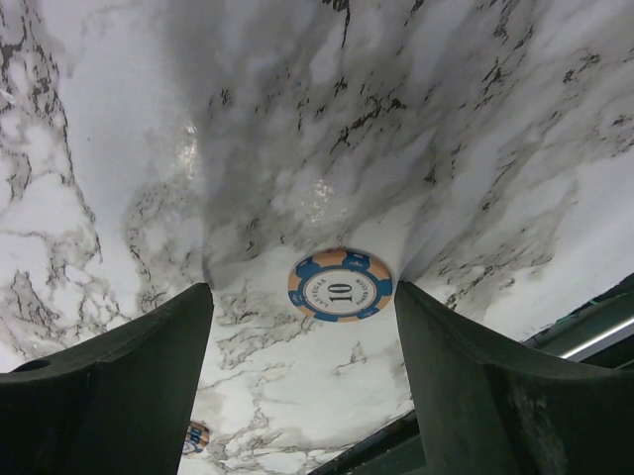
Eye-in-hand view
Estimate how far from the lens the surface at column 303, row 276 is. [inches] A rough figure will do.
About 6 in
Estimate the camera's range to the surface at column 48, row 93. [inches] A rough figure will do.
About 4 in
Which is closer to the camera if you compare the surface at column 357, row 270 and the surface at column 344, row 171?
The surface at column 344, row 171
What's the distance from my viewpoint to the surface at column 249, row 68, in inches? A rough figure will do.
About 4 in
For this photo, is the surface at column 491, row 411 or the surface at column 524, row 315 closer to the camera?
The surface at column 491, row 411
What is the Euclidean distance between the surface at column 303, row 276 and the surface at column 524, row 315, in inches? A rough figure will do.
About 4 in
